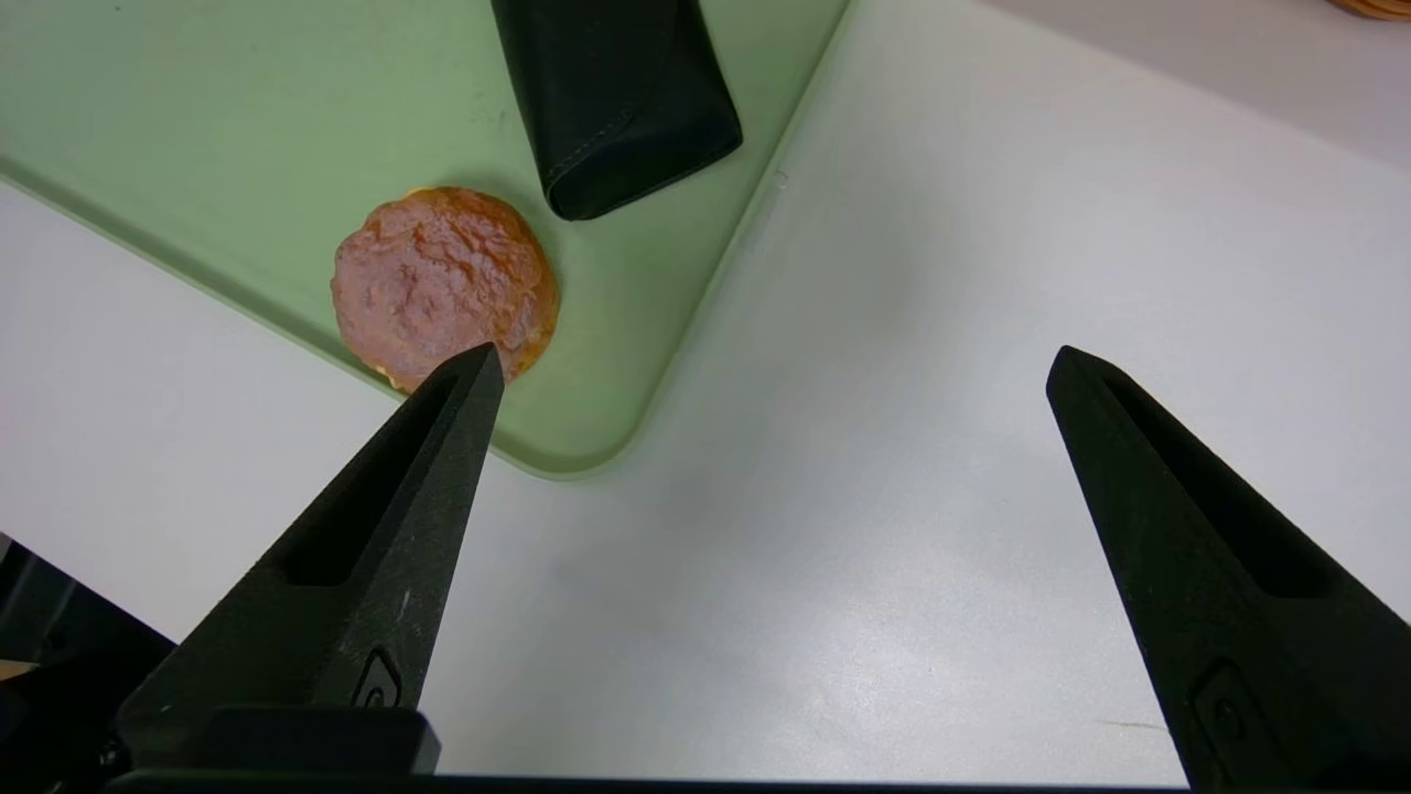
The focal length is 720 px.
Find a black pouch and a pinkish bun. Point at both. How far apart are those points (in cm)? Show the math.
Black pouch: pixel (613, 89), depth ≈ 23.6 cm
Pinkish bun: pixel (441, 282), depth ≈ 22.1 cm
Offset in the image plane ≈ 8.4 cm
Depth offset = 23.6 - 22.1 = 1.5 cm
Total distance = √(offset in the image plane² + depth offset²) = √(8.4² + 1.5²) = 8.5 cm
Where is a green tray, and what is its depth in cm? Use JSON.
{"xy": [219, 133], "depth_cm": 29.6}
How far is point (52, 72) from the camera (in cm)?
30.8
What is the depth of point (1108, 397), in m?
0.101
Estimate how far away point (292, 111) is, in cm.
29.1
